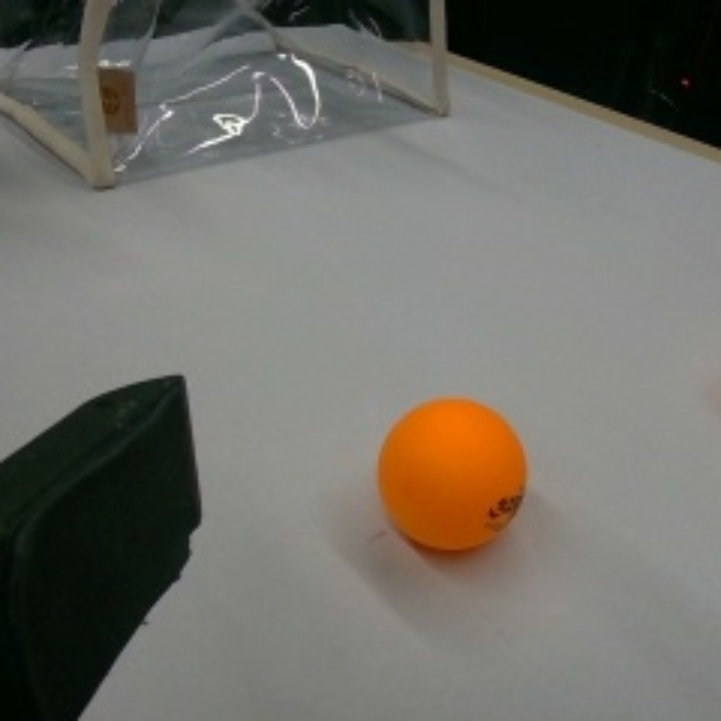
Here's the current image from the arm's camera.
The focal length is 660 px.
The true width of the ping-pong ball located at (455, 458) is four centimetres.
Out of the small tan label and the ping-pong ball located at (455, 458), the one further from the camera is the small tan label.
